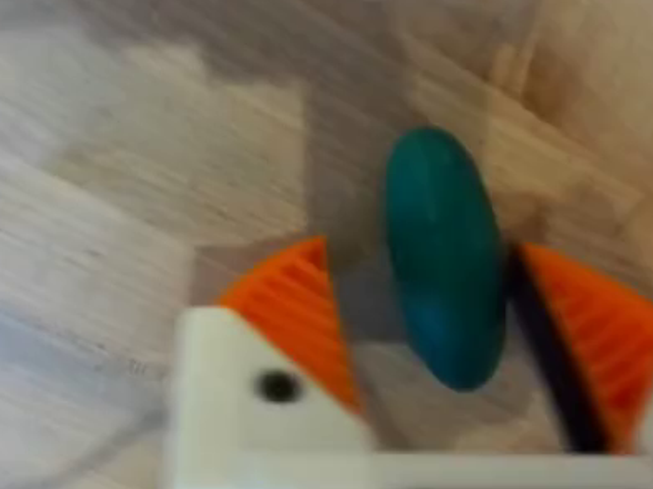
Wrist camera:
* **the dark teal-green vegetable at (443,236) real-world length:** 3.6 in
